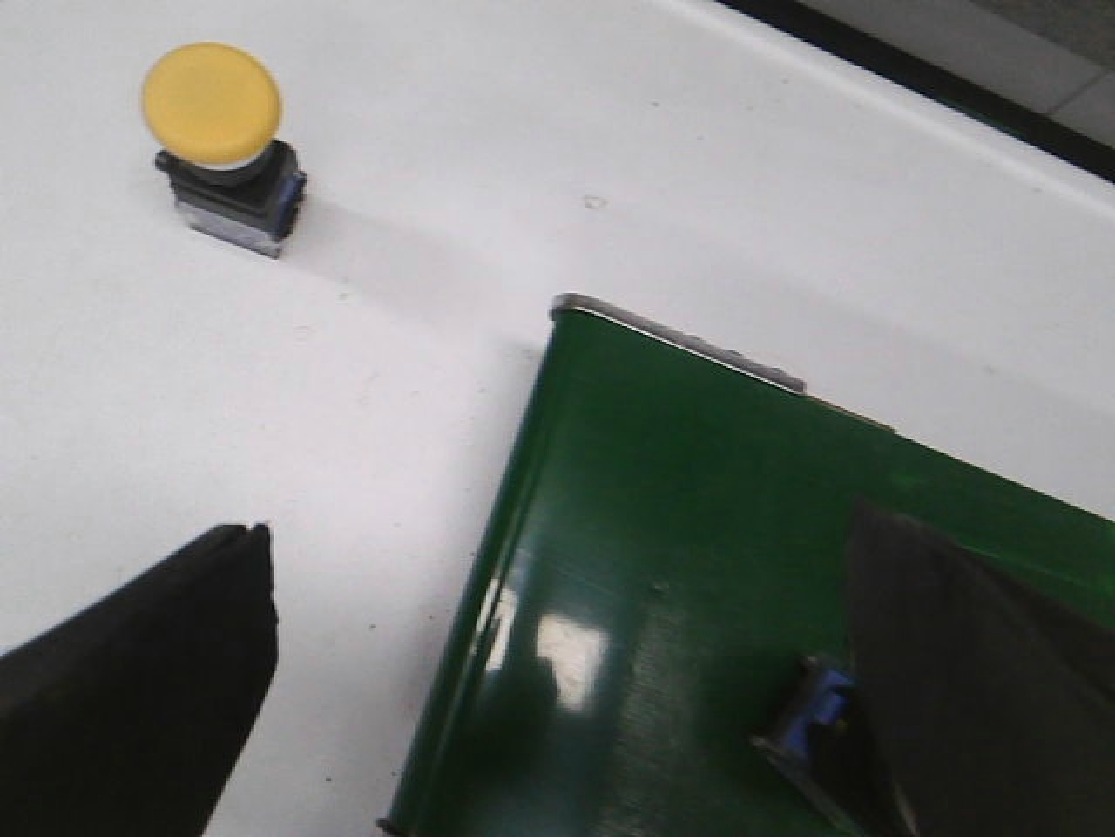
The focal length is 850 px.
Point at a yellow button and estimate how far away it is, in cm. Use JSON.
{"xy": [211, 96], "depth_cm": 24.5}
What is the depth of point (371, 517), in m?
0.297
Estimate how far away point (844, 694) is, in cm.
23.6
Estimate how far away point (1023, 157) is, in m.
0.398
